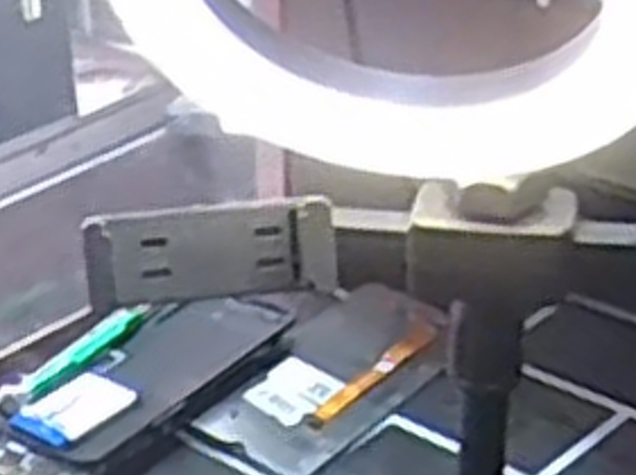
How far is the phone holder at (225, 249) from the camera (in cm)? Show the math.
Edges: (84, 265), (336, 242)
Physical size ≈ 7.9 cm
Size in pixels = sqrt((336 - 84)^2 + (265 - 242)^2) = 253 px
Focal length ≈ 1490 px
Depth = focal length * physical size / size in pixels = 1490 * 7.9 / 253 = 46.5 cm
